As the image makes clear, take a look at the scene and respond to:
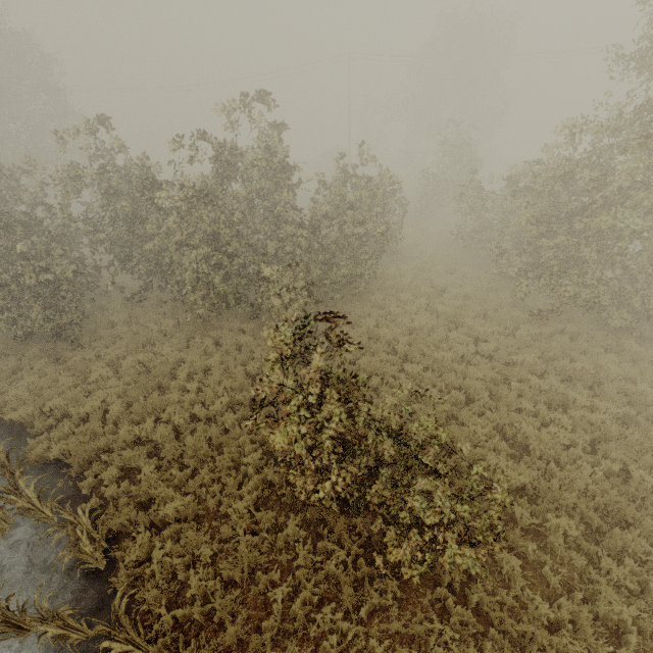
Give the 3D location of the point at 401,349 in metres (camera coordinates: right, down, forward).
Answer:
(2.56, 0.78, 11.16)

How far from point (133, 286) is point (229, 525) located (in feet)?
45.2

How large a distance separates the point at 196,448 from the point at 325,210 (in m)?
9.80

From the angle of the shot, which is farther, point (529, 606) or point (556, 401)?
point (556, 401)

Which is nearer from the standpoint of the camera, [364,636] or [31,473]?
[364,636]

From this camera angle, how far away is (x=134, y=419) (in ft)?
29.9

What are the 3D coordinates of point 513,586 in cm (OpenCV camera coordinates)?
(325, 451, 568)

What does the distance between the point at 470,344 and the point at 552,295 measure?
3.02 metres

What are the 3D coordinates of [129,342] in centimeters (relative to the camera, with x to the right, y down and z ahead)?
(-751, 60, 1242)

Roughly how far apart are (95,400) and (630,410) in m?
14.9

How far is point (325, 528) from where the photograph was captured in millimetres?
6496

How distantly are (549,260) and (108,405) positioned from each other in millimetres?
14602

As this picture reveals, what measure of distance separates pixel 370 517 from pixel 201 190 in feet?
32.9

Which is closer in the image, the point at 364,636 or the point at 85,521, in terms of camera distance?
the point at 364,636

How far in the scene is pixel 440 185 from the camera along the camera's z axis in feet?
74.0

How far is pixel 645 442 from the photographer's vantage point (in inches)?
290

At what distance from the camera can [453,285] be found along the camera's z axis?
14.6 meters

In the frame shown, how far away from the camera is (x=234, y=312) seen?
45.9 feet

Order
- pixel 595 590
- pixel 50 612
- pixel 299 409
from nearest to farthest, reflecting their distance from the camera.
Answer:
pixel 299 409 < pixel 50 612 < pixel 595 590

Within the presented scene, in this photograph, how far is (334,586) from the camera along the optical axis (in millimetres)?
5441

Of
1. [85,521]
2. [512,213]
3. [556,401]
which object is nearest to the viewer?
[85,521]

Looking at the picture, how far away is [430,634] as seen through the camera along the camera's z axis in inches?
205

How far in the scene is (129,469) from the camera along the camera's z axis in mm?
8117
